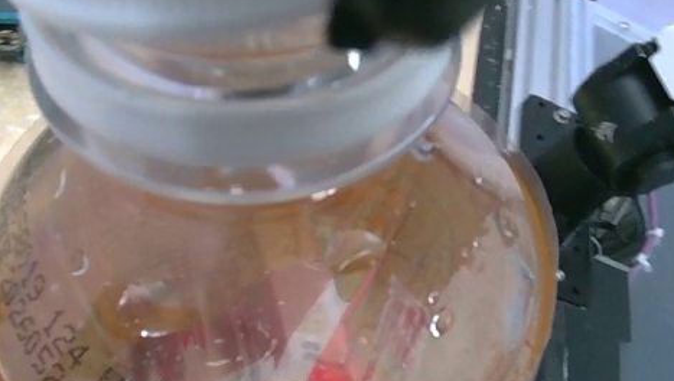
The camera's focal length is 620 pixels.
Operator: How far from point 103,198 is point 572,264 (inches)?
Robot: about 19.2 in
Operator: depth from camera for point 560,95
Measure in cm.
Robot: about 62.1 cm
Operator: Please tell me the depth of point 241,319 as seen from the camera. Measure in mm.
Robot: about 73 mm
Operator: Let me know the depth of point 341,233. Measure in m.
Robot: about 0.076 m
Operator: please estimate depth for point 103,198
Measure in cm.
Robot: about 7.3 cm
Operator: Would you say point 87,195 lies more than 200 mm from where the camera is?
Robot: no
